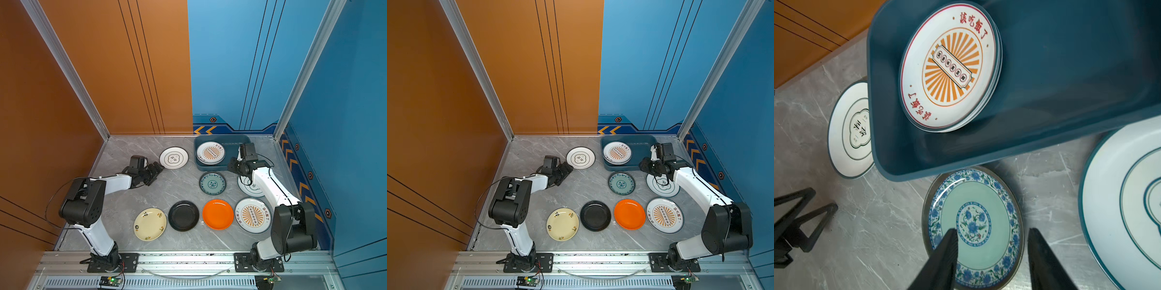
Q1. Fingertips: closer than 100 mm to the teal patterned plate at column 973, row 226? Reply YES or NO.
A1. NO

